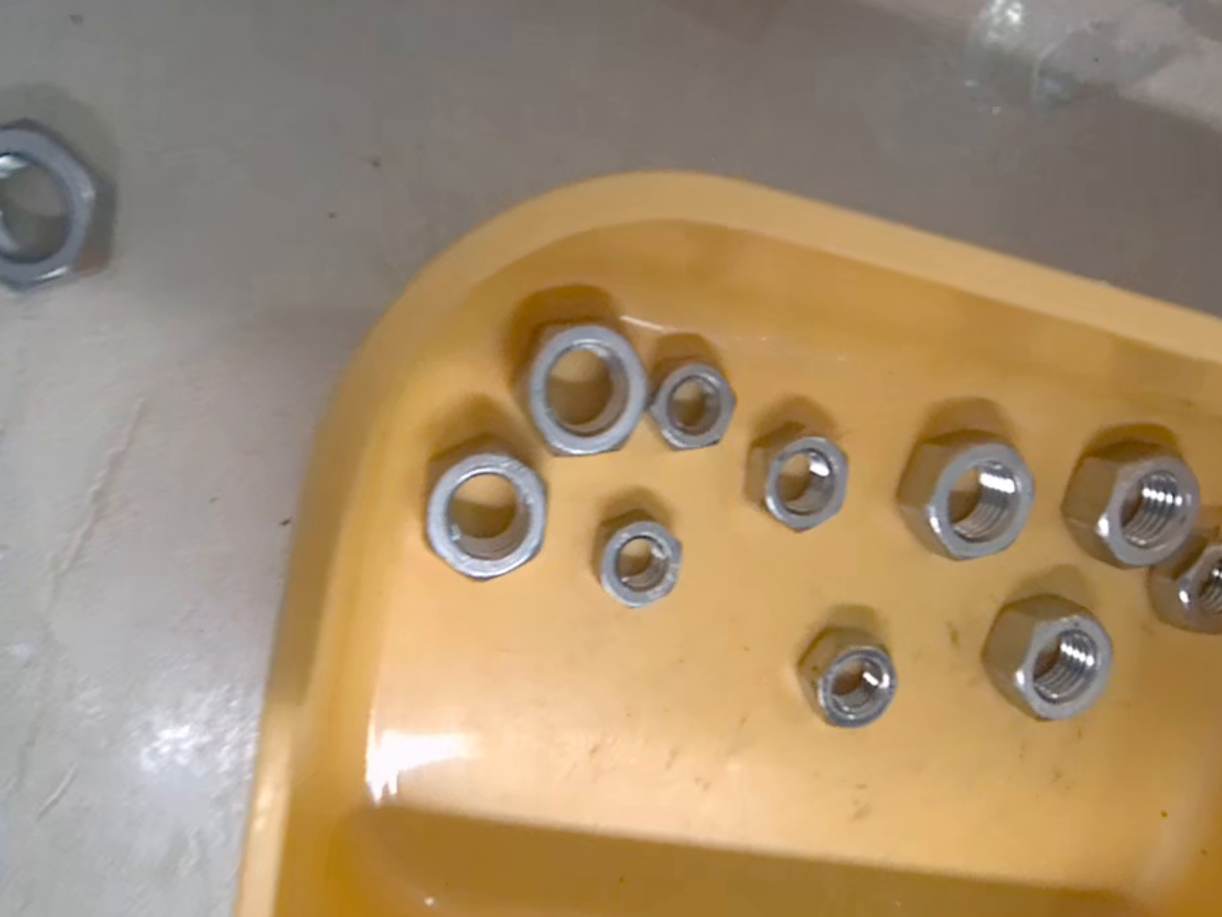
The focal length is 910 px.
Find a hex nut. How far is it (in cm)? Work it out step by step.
Pixel: (963, 489)
Endpoints: (906, 470), (1026, 520)
Apparent size = sqrt((1026 - 906)^2 + (520 - 470)^2) = 130 px
Real size ≈ 2.7 cm
Distance = focal length * real size / apparent size = 910 * 2.7 / 130 = 18.9 cm
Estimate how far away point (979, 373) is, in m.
0.193
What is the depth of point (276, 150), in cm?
16.5
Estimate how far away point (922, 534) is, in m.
0.199
